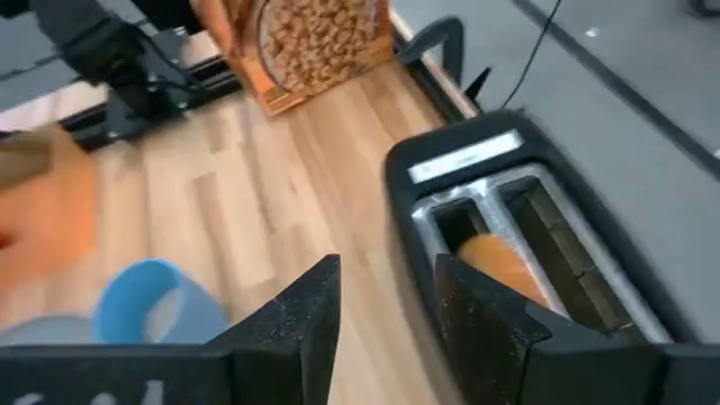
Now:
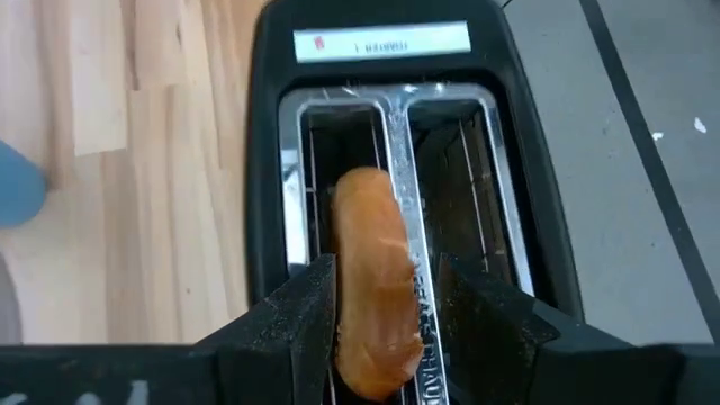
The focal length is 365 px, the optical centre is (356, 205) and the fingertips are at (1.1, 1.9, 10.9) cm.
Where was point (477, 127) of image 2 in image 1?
[541, 192]
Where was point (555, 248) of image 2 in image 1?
[632, 255]
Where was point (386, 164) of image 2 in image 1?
[490, 231]
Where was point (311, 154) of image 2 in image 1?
[439, 237]
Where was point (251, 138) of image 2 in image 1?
[404, 235]
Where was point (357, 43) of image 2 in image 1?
[447, 162]
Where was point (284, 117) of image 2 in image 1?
[417, 218]
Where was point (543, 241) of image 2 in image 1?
[621, 252]
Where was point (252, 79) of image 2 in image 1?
[393, 202]
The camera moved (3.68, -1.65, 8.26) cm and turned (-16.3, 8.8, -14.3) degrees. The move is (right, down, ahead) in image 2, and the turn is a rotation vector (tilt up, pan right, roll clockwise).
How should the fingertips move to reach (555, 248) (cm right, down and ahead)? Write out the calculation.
Match in image 1: (632, 255)
Lens distortion: small
Corrected for the turn = (632, 255) rotated by (16.3, -8.8, 14.3) degrees = (542, 205)
Parallax in y = 205 − 248 = -43 px
Pixels from centre = 205 − 205 = 0 px
Depth = (focal length × move down − pixels from centre × move ahead) / parallax = (365 × (-1.65) − 0 × 8.26) / (-43) = (-602.25 − 0) / (-43) = -602.25 / (-43) = 14.0 cm
Right of the camera = (x − centre x) × depth / focal length = (555 − 356) × 14.0 / 365 = 7.6 cm
Down from the camera = (y − centre y) × depth / focal length = (248 − 205) × 14.0 / 365 = 1.6 cm
Offset = (right, down, depth) − fingertips = (7.6, 1.6, 14.0) − (1.1, 1.9, 10.9) = (6.5, -0.3, 3.1) cm
If I closed now, would that point be between the fingertips? no
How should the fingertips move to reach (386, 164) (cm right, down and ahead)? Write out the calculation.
Match in image 1: (490, 231)
Lens distortion: small
Corrected for the turn = (490, 231) rotated by (16.3, -8.8, 14.3) degrees = (433, 153)
Parallax in x = 433 − 386 = 47 px
Pixels from centre = 433 − 356 = 77 px
Depth = (focal length × move right − pixels from centre × move ahead) / parallax = (365 × 3.68 − 77 × 8.26) / 47 = (1343.2 − 636.02) / 47 = 707.18 / 47 = 15.0 cm
Right of the camera = (x − centre x) × depth / focal length = (386 − 356) × 15.0 / 365 = 1.2 cm
Down from the camera = (y − centre y) × depth / focal length = (164 − 205) × 15.0 / 365 = -1.7 cm
Offset = (right, down, depth) − fingertips = (1.2, -1.7, 15.0) − (1.1, 1.9, 10.9) = (0.1, -3.6, 4.1) cm
If I closed now, would that point be between the fingertips? no
